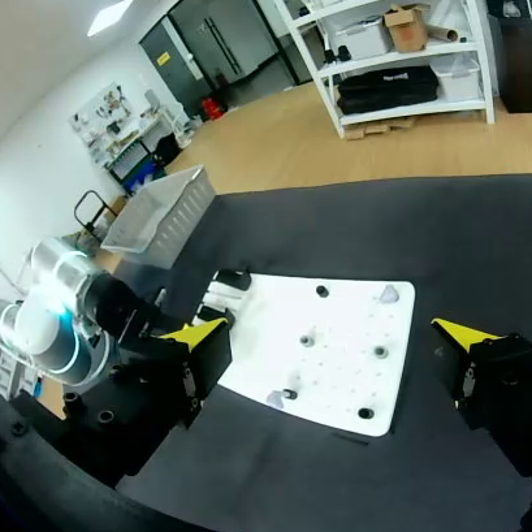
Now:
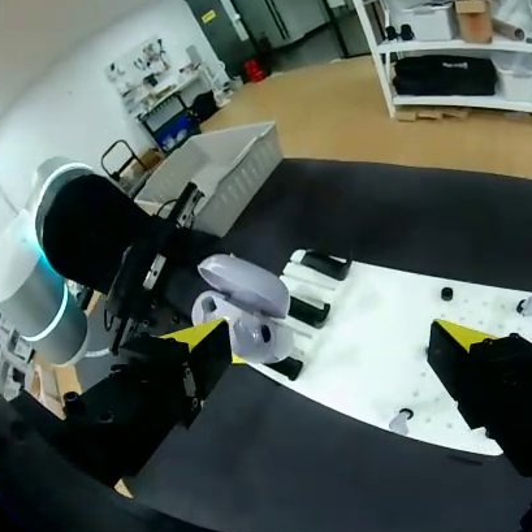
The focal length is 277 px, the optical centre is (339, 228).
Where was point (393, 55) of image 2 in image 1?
[336, 77]
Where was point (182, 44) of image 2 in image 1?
[141, 89]
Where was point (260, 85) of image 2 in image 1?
[219, 121]
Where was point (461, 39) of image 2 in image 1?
[395, 51]
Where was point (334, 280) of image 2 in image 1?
[242, 291]
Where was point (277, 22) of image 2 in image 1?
[228, 58]
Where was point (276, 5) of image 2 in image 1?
[226, 41]
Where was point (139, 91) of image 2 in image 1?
[104, 140]
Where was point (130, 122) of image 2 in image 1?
[98, 172]
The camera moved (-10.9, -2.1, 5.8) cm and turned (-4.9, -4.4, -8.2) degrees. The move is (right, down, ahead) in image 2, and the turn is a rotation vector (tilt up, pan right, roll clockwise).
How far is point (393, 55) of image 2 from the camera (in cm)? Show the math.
Same point in image 1: (336, 77)
Lens distortion: too large to triangulate
Depth by eye ≈ 182.6 cm
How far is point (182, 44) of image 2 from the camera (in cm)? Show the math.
Same point in image 1: (141, 89)
Lens distortion: too large to triangulate
Depth by eye ≈ 309.0 cm
